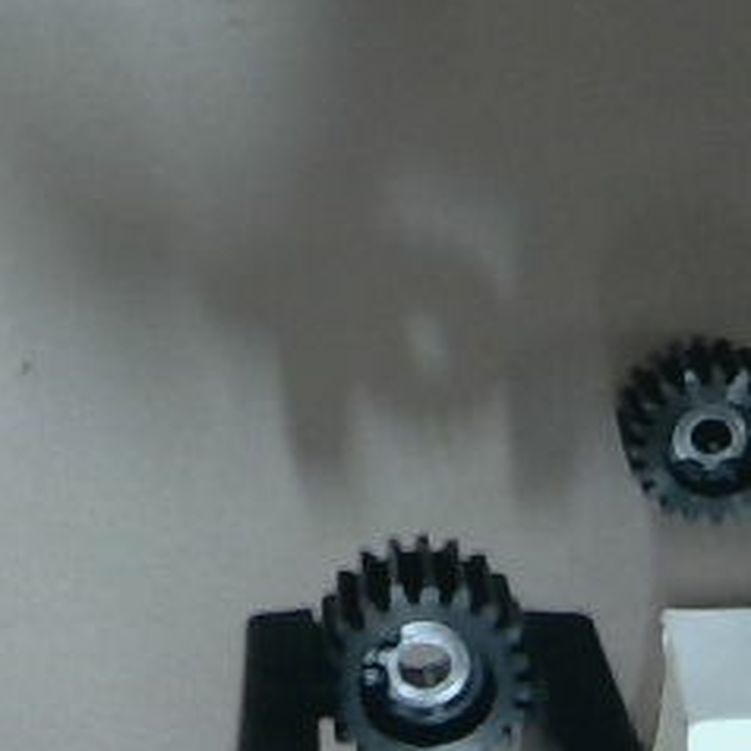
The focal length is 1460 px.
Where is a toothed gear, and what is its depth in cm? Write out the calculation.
Pixel: (418, 623)
Edges: (335, 668), (523, 643)
Size in pixels = √((523 − 335)² + (668 − 643)²) = 190 px
Physical size ≈ 1.9 cm
Distance from the camera = focal length × physical size / size in pixels = 1460 × 1.9 / 190 = 14.6 cm
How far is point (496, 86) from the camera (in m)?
0.178
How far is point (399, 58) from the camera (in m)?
0.178
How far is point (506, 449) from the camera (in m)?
0.191
